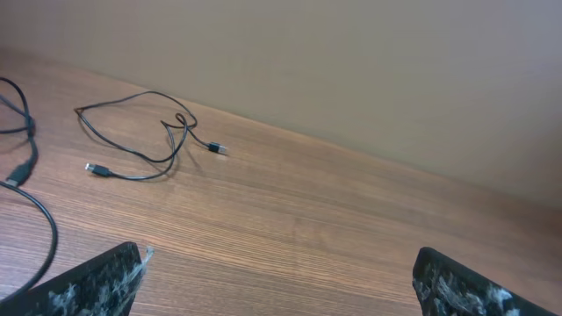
Identify the one closer to the camera: pixel (330, 224) or pixel (129, 258). -> pixel (129, 258)
Please compare pixel (310, 32) and pixel (92, 164) and say which is nearer to the camera. -> pixel (92, 164)
Could you tell me how far apart pixel (409, 155) and pixel (330, 224) really are (cm)? No need to be exact. -> 37
What distance is pixel (532, 118) from the camera at (cm)? No need to be exact. -> 63
